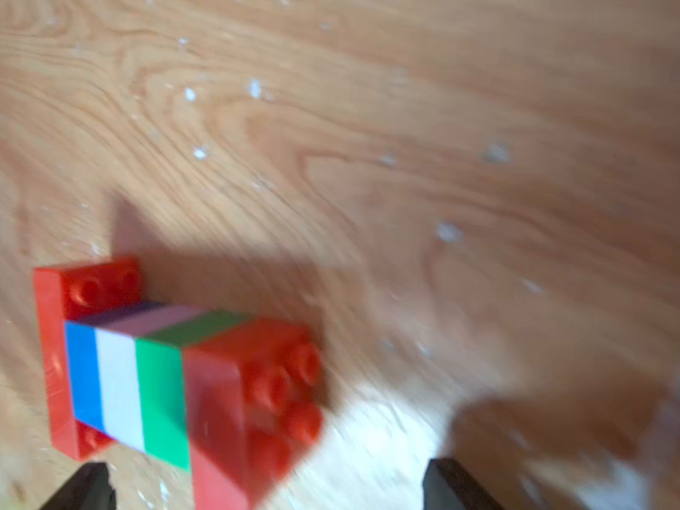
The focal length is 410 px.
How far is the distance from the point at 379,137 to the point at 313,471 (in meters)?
0.09

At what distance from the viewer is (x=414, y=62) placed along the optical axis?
9.7 cm

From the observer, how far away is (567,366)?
0.09 meters

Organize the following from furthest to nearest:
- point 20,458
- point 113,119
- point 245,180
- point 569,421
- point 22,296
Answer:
point 20,458
point 22,296
point 113,119
point 245,180
point 569,421

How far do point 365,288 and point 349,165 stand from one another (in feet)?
0.10

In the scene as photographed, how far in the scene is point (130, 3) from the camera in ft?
0.44

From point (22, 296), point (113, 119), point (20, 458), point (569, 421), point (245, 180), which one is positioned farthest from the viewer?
point (20, 458)

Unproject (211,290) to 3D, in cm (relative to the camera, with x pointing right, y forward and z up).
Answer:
(-4.4, 13.6, -1.1)

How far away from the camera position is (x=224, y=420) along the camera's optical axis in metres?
0.10

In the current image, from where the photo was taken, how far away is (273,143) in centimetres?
11.7

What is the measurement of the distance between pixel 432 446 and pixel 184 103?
12.0 cm

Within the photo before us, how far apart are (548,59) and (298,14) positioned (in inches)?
2.36

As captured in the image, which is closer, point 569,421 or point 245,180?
point 569,421

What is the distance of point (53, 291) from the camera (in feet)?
0.42

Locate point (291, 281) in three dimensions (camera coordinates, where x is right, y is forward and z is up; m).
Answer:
(-0.015, 0.121, -0.007)

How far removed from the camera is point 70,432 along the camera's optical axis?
0.429 ft

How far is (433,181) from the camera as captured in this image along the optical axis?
0.10 m

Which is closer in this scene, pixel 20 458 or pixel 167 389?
pixel 167 389

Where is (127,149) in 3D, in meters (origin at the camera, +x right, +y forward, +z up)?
(-0.082, 0.146, 0.038)

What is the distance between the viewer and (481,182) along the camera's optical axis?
0.313ft

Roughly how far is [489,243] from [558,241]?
1.2 cm

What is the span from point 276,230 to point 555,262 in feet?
0.23
